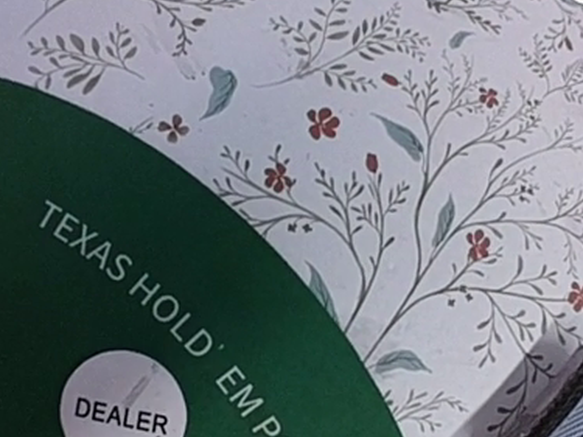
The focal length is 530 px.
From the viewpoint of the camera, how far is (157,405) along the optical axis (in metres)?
0.184

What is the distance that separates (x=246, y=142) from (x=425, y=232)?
0.092 meters

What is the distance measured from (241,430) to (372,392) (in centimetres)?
5.7

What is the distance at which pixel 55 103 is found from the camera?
0.207 meters

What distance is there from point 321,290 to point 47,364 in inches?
4.50

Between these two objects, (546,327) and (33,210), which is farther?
(546,327)

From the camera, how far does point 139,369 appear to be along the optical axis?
0.187 meters

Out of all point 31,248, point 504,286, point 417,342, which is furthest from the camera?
point 504,286

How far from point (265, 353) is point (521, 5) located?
0.277 meters

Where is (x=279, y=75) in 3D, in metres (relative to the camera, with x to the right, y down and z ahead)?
(-0.006, -0.067, 0.243)

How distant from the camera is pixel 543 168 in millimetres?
275

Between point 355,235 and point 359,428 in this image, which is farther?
point 355,235

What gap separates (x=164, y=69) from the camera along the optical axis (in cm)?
22.7

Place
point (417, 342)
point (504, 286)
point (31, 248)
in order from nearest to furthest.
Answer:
1. point (31, 248)
2. point (417, 342)
3. point (504, 286)

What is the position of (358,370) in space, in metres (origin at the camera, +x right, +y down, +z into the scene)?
(0.027, 0.063, 0.212)

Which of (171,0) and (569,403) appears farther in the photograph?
(171,0)

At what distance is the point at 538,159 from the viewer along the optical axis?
27.6 cm

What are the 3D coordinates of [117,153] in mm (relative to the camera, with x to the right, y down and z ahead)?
(-72, -27, 209)

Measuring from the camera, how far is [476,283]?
242 mm

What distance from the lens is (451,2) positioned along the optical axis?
291 mm

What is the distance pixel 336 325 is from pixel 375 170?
7.5 centimetres

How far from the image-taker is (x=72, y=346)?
0.604 ft

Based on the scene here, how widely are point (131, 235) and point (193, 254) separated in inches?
1.01
